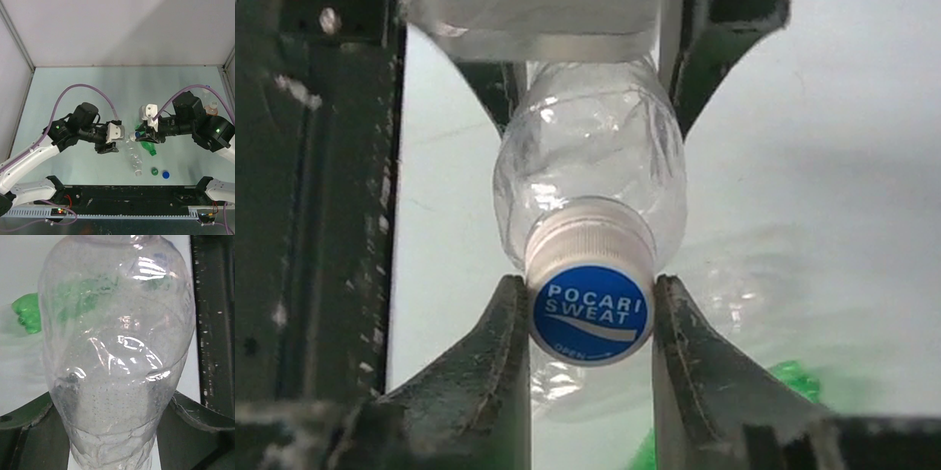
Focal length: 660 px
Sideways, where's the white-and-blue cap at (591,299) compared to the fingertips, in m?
0.001 m to the left
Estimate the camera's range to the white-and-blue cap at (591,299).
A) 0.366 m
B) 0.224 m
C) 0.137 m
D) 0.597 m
C) 0.137 m
